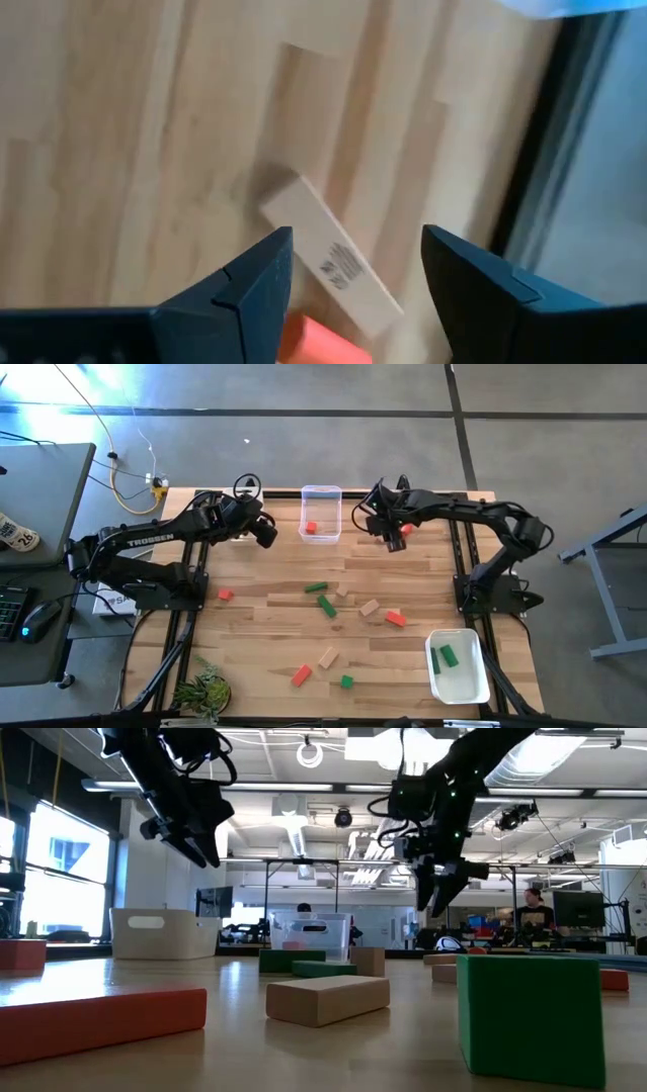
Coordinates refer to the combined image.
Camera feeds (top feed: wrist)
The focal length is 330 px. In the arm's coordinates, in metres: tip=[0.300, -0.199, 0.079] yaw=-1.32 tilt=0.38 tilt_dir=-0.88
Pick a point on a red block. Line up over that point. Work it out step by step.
Red block: at (322, 342)
Going straight down, the gripper lands at: (295, 187)
Error right in the picture ~ 0.009 m
Error up in the picture ~ -0.092 m
Picture right, in the arm's axes = (cos(yaw), sin(yaw)) = (cos(-1.32), sin(-1.32)) = (0.248, -0.969)
Picture up, in the arm's axes = (-sin(yaw), cos(yaw)) = (0.969, 0.248)
Move = error right * picture right + error up * picture up = 0.009 * (0.248, -0.969) + (-0.092) * (0.969, 0.248) = (-0.087, -0.032) m
New position = tip + move = (0.300, -0.199) + (-0.087, -0.032) = (0.213, -0.231) m
Distance to move = sqrt((-0.087)**2 + (-0.032)**2) = 0.093 m
Lined up before the move (within 0.02 m)? 0.093 >= 0.02, so no
